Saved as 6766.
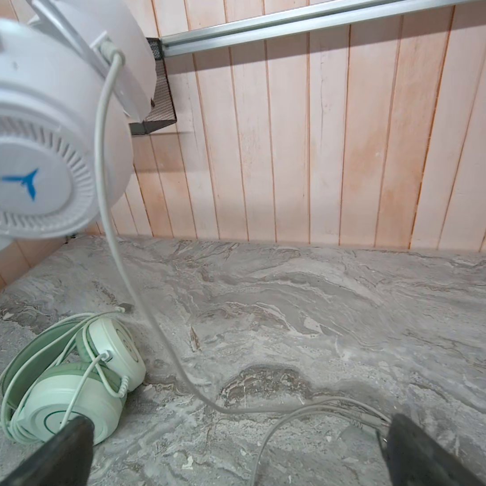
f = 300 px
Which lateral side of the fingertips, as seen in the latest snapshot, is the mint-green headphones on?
left
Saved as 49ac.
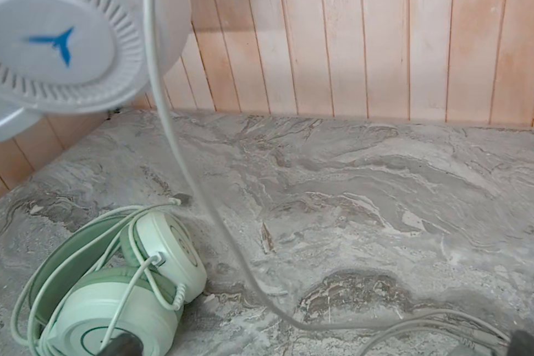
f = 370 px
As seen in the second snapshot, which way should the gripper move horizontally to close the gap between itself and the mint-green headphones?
left
